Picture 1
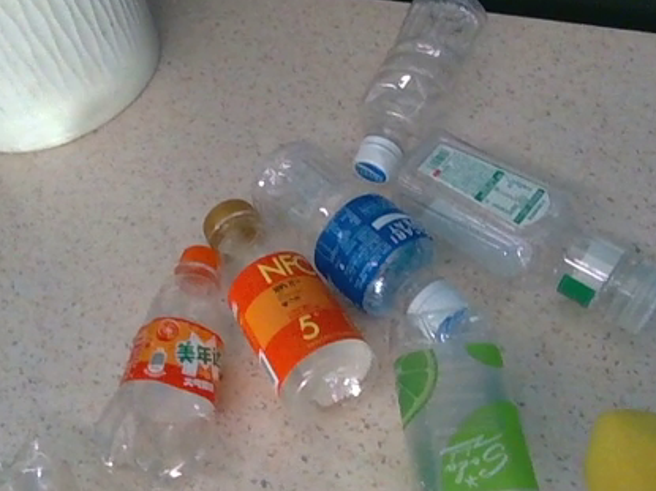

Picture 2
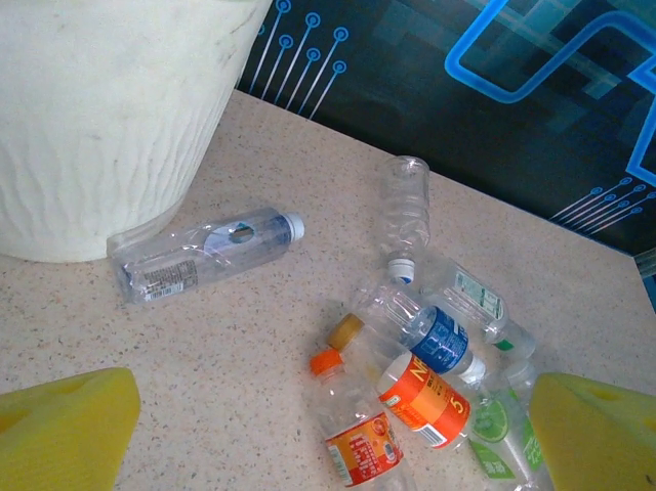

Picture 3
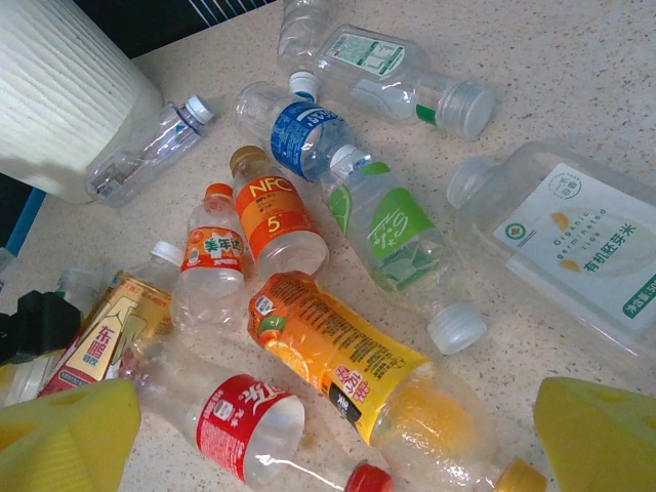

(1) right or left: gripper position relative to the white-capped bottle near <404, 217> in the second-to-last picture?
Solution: left
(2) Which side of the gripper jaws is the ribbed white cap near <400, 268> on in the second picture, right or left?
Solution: right
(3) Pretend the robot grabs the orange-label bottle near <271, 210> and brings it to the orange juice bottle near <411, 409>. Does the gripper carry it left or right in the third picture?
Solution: right
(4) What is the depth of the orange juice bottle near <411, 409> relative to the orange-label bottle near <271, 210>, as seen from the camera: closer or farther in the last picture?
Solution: closer
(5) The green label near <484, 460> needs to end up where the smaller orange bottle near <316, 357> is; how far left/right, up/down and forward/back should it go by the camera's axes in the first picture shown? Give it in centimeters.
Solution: 7.2 left; 3.6 up; 4.6 forward
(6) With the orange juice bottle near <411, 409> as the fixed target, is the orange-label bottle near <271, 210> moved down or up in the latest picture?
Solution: down
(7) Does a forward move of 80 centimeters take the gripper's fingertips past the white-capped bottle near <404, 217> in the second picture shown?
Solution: Yes
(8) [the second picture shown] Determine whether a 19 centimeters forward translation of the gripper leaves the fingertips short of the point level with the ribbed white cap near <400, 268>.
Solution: Yes
